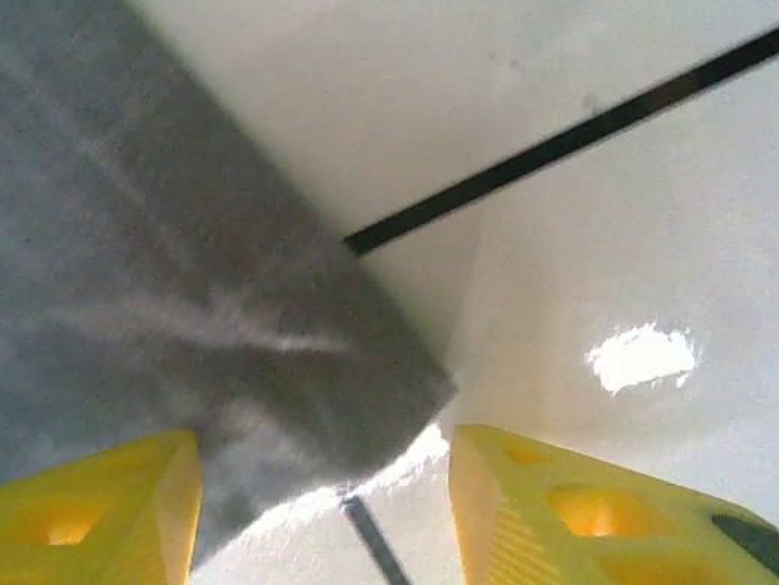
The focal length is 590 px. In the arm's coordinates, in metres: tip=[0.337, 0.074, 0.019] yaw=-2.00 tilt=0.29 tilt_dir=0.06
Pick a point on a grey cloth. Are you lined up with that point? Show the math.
Grey cloth: at (79, 272)
Spot straight below the gripper: (330, 430)
Offset right in the image: about -0.042 m
Offset up in the image: about 0.029 m
Image right, in the arm's axes = (cos(yaw), sin(yaw)) = (cos(-2.00), sin(-2.00)) = (-0.416, -0.909)
Image up, in the arm's axes = (-sin(yaw), cos(yaw)) = (0.909, -0.416)
Move = offset right * image right + offset up * image up = -0.042 * (-0.416, -0.909) + 0.029 * (0.909, -0.416) = (0.044, 0.026) m
Goal = tip + move = (0.337, 0.074) + (0.044, 0.026) = (0.381, 0.100) m
Distance to move = sqrt(0.044^2 + 0.026^2) = 0.051 m
Lined up (within 0.02 m)? 0.051 >= 0.02, so no
